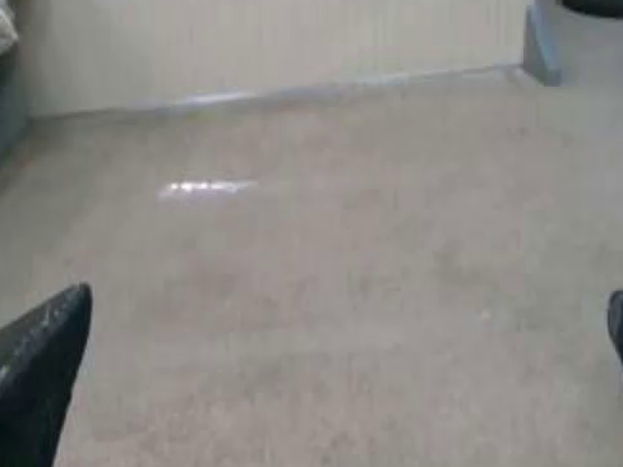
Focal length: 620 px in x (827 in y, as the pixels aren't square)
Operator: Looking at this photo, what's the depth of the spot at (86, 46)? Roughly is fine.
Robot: 5 feet
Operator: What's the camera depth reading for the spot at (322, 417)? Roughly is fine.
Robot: 2 feet
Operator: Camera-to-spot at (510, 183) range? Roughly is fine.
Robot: 4 feet
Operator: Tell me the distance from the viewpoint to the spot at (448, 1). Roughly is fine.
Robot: 5 feet
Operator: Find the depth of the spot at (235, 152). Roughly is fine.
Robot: 4 feet
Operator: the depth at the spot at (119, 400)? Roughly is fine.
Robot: 2 feet
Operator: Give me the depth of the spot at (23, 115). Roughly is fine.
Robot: 5 feet
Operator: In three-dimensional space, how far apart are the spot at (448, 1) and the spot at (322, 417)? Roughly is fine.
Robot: 3 feet
